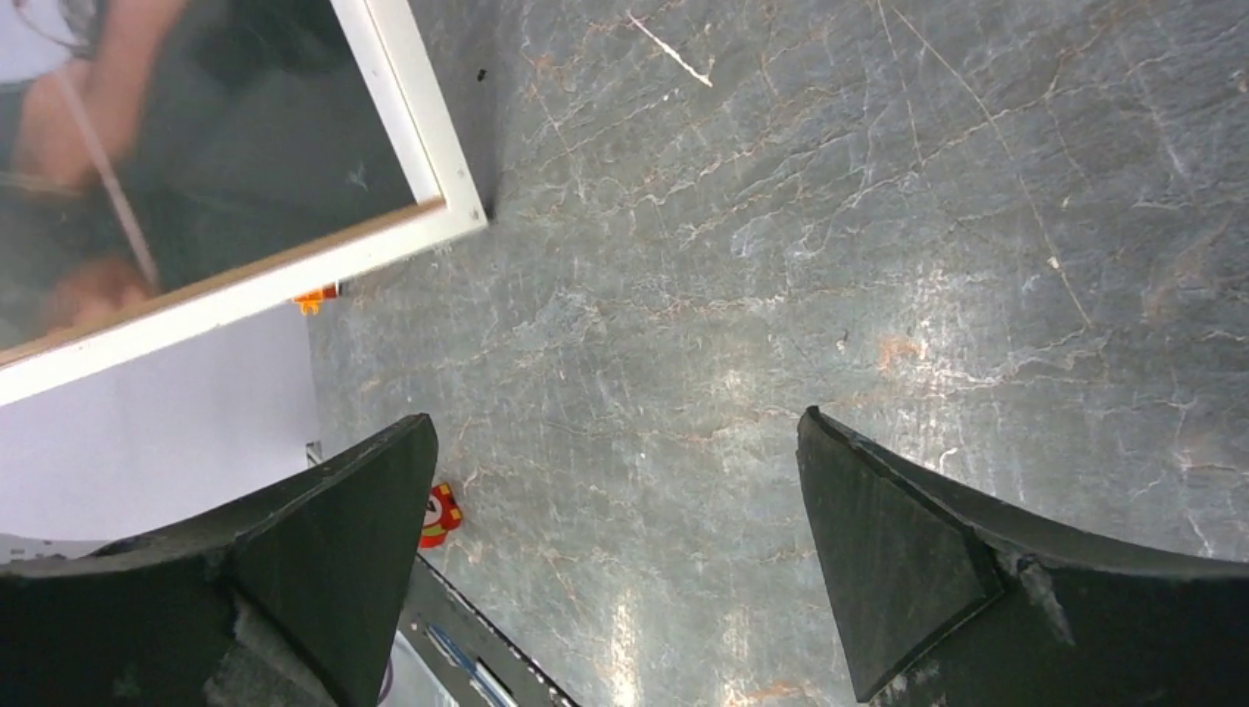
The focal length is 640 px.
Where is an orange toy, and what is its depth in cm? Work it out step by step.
Position in the image: (444, 516)
Endpoints: (437, 545), (449, 486)
Apparent span = √((449 − 437)² + (545 − 486)²) = 60 px
Physical span ≈ 4.9 cm
Distance from the camera = focal length × physical span / apparent span = 640 × 4.9 / 60 = 52.3 cm
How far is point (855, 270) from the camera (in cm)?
22.7
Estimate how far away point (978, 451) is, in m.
0.201
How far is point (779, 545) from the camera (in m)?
0.269
